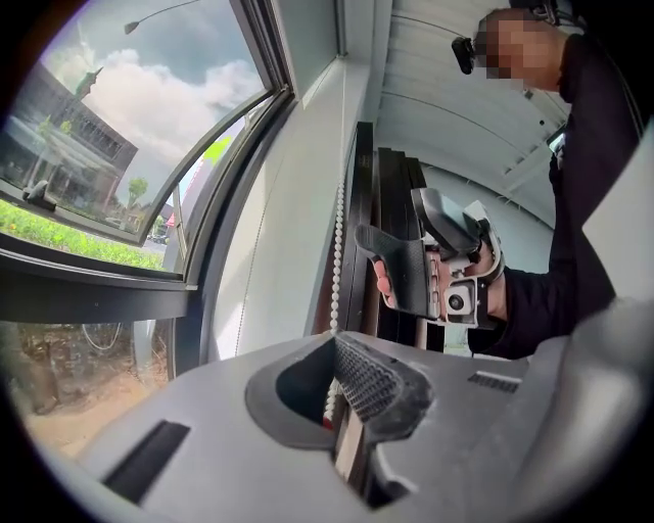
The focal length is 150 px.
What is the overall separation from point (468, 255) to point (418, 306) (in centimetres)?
7.8

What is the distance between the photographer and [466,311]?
0.12m

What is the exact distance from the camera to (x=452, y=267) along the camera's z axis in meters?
0.14

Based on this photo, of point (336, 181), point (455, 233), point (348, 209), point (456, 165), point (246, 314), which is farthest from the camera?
point (456, 165)

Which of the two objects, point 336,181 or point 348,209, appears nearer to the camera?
point 336,181

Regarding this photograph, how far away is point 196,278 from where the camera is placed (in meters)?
0.30

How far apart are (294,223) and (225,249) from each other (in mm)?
191

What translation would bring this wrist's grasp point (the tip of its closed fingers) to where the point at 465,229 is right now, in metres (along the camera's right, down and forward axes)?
(0.098, -0.078, -0.014)

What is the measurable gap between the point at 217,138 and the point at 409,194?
2.416 feet

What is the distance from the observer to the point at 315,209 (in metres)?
0.35

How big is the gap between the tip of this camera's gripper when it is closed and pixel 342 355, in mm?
20

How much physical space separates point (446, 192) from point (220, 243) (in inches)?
82.58

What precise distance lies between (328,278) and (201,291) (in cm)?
30.8

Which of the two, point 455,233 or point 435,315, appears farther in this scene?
point 435,315

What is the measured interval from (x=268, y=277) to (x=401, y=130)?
190.1 centimetres

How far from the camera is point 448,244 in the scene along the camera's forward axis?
108 mm

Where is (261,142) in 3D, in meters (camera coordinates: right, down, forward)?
(-0.202, -0.354, 0.372)

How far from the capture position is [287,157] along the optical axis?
387mm

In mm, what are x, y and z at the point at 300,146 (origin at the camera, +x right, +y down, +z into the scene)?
(-83, -340, 393)

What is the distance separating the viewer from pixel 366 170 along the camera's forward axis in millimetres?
429

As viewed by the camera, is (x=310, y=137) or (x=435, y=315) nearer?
(x=435, y=315)

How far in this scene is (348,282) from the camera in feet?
1.21

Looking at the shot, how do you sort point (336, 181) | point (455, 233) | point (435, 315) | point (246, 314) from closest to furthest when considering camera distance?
point (455, 233), point (435, 315), point (246, 314), point (336, 181)

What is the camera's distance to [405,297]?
16.6 cm

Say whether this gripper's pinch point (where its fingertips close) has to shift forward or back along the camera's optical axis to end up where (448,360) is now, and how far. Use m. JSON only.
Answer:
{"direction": "back", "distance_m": 0.056}

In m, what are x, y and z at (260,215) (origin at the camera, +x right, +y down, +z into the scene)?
(-0.172, -0.114, 0.358)

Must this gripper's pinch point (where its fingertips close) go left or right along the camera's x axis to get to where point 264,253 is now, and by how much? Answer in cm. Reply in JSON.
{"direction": "left", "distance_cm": 15.7}
